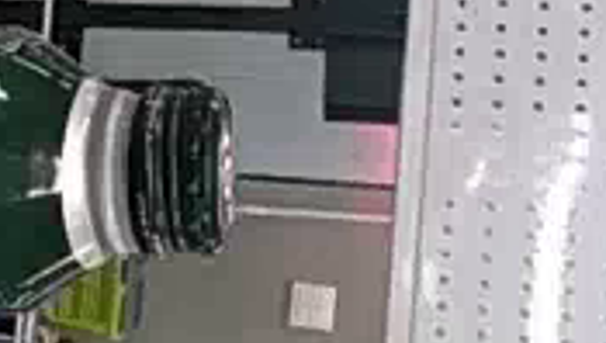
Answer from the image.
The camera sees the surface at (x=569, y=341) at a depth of 47.9 centimetres.
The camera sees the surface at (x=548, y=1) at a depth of 49.1 centimetres.
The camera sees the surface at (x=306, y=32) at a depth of 142.2 centimetres.
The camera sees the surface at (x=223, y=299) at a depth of 215.1 centimetres.
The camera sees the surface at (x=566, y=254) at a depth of 48.2 centimetres.
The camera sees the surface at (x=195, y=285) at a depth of 216.3 centimetres.
